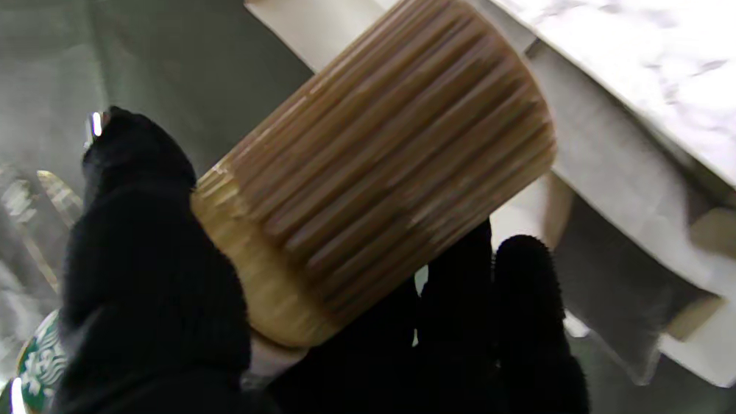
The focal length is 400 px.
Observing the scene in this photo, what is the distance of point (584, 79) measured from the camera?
573 mm

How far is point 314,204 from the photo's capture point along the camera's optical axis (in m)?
0.09

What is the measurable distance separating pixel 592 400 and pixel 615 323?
12.6cm

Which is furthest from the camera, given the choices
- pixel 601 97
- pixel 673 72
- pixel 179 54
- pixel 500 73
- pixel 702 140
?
pixel 179 54

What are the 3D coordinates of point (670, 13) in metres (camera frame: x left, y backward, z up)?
(-0.176, -0.239, 0.112)

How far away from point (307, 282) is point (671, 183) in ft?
2.14

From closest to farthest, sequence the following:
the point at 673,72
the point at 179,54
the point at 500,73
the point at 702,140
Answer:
the point at 500,73
the point at 673,72
the point at 702,140
the point at 179,54

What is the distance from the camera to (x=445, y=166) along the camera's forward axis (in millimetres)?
89

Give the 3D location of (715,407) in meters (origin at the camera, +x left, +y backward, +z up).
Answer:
(-0.524, -0.597, -0.302)

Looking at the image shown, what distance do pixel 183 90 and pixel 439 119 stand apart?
0.66m

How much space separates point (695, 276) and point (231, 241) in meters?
0.70

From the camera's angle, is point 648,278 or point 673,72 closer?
point 673,72

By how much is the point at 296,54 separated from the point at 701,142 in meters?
0.54

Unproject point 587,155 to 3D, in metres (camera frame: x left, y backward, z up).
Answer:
(-0.309, -0.573, 0.072)

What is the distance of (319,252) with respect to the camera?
92mm

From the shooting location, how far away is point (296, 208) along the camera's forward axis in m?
0.09

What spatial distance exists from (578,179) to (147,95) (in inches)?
26.43

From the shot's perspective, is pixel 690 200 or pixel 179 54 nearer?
pixel 690 200

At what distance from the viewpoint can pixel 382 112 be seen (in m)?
0.09

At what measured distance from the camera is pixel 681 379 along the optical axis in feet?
1.96

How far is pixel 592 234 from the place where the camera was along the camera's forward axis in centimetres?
58.3

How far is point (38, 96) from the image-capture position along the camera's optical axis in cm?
66.7

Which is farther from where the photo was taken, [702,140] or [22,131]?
[22,131]
